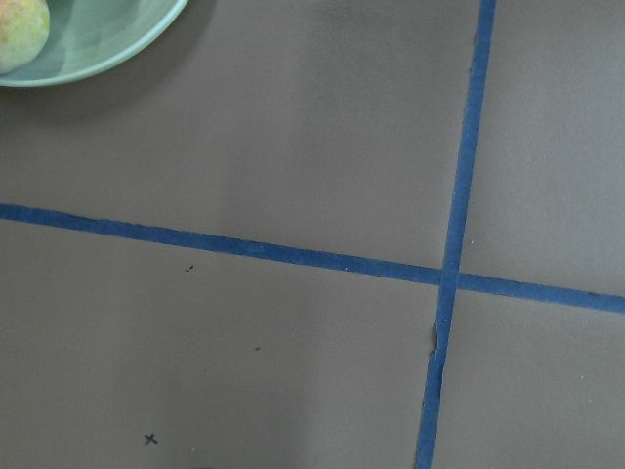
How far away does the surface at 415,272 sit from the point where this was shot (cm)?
~28.2 centimetres.
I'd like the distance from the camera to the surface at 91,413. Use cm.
~28.2 centimetres.
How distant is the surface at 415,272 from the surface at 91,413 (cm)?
~22.1 centimetres.
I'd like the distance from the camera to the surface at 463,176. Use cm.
~28.4 centimetres.
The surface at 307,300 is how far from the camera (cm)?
~28.3 centimetres.
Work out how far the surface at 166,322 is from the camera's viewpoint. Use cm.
~28.4 centimetres.
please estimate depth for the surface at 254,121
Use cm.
~28.9 centimetres.
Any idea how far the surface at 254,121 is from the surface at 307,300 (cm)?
~11.9 centimetres.
